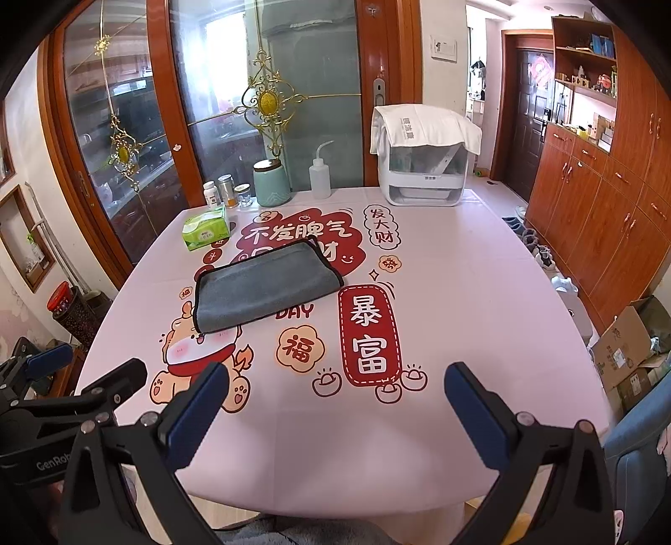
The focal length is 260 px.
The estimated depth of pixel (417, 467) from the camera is 26.9 centimetres.
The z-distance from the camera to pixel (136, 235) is 101.7 centimetres.
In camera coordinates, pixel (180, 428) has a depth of 6.7 centimetres.
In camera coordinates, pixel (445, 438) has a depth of 29.3 centimetres.
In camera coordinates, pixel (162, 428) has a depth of 6.2 centimetres.
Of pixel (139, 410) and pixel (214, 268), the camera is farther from pixel (214, 268).
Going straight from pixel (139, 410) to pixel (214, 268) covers 38.2 centimetres.
